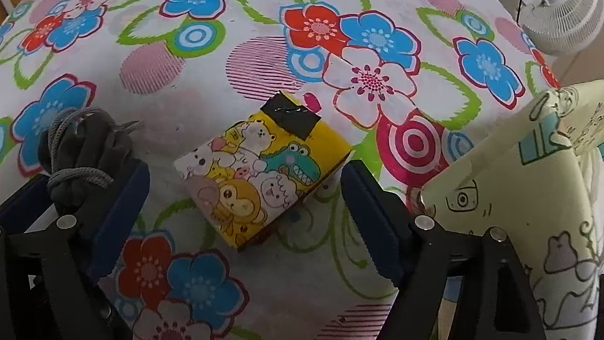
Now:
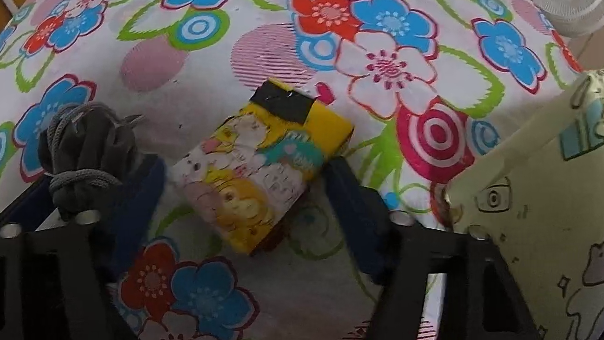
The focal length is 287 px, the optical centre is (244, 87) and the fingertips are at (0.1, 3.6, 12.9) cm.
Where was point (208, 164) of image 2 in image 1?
[213, 161]
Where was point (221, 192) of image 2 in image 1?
[221, 189]
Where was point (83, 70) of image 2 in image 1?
[83, 71]
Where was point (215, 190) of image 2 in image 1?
[216, 186]
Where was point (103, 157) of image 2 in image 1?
[102, 158]
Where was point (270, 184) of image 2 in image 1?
[266, 189]
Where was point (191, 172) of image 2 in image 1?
[196, 166]
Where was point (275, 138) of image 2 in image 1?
[278, 148]
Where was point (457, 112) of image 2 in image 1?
[434, 124]
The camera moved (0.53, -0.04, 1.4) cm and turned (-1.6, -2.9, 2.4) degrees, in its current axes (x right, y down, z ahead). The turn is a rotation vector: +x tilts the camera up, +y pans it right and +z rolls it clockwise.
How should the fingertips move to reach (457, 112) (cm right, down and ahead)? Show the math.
Same point in image 1: (434, 124)
Lens distortion: too large to triangulate
Depth by eye ≈ 13.8 cm
Right of the camera ≈ 12.9 cm
Down from the camera ≈ 1.5 cm
Offset = (right, down, depth) − fingertips = (12.9, 1.5, 13.8) − (0.1, 3.6, 12.9) = (12.8, -2.1, 0.9) cm
Would the fingertips close on that exact spot? no
